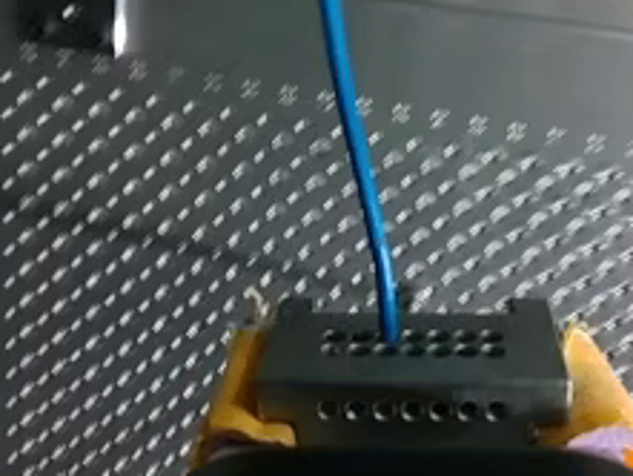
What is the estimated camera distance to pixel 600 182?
1.413 ft

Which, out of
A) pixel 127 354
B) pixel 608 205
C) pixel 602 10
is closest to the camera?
pixel 602 10

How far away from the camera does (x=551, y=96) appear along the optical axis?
0.423 m

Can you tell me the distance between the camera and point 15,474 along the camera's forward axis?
565mm

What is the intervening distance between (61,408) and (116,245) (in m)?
0.116

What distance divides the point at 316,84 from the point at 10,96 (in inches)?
6.62

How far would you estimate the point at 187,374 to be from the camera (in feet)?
1.695

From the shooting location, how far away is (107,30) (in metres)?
0.456

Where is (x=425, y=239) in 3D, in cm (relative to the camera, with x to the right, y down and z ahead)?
(5.8, 0.1, 46.0)

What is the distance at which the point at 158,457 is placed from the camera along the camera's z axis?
21.26 inches

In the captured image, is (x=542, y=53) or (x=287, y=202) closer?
(x=542, y=53)

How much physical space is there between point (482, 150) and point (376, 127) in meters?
0.056

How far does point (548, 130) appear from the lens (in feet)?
1.404

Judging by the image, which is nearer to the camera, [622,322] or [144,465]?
[622,322]

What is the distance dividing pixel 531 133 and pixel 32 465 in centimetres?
36.9

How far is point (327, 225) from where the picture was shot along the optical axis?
469 millimetres

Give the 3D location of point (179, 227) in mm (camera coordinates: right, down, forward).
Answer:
(-76, -6, 488)

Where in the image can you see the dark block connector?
(419,368)
